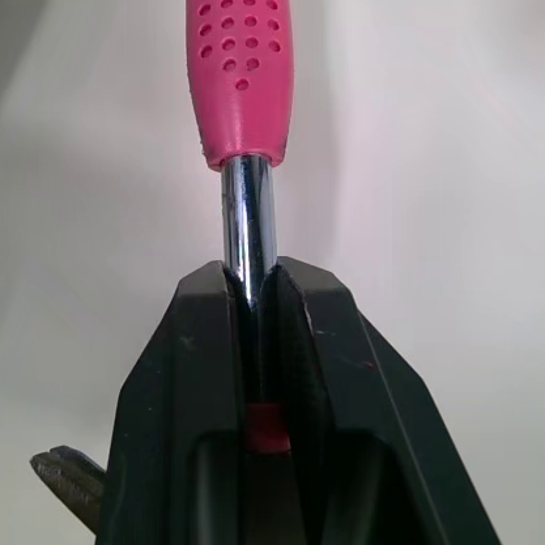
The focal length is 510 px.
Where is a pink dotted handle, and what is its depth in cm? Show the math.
Position in the image: (239, 58)
Endpoints: (188, 46), (291, 40)
Size in the image = √((291 - 188)² + (46 - 40)²) = 103 px
Physical size ≈ 2.2 cm
Distance from the camera = focal length × physical size / size in the image = 510 × 2.2 / 103 = 10.9 cm
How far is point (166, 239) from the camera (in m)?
0.124
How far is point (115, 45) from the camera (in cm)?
13.9
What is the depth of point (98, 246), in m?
0.122
